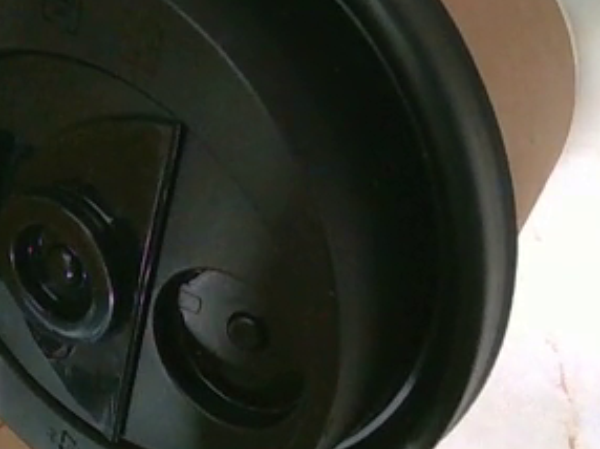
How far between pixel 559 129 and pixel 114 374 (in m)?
0.094

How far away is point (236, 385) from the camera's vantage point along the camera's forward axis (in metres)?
0.089

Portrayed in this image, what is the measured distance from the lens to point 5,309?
0.338 feet

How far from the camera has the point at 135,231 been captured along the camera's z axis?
8.6 centimetres

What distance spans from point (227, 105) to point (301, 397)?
3.0 centimetres

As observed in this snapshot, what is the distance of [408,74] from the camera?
0.245ft

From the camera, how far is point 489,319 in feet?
0.268

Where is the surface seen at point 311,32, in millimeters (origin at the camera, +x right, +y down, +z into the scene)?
(1, -17, 75)

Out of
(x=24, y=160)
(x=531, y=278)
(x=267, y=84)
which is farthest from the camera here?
(x=531, y=278)

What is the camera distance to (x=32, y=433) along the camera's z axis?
0.353 feet

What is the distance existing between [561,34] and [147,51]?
9.8cm

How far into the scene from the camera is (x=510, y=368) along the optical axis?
189 millimetres

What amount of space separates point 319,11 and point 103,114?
0.024 meters

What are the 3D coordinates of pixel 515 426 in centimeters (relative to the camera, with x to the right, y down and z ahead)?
(5.0, 4.7, 19.4)

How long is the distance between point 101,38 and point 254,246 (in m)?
0.025

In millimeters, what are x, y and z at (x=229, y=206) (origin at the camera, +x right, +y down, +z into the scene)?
(-7, -2, 78)

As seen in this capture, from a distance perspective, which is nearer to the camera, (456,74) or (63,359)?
(456,74)

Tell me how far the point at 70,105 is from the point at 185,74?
0.058ft

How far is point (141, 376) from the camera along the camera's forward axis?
3.67 inches

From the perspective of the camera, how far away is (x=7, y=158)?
9.5 cm

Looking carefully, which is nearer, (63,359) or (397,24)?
(397,24)

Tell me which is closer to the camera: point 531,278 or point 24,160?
point 24,160

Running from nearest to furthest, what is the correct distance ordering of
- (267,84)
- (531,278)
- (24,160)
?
1. (267,84)
2. (24,160)
3. (531,278)
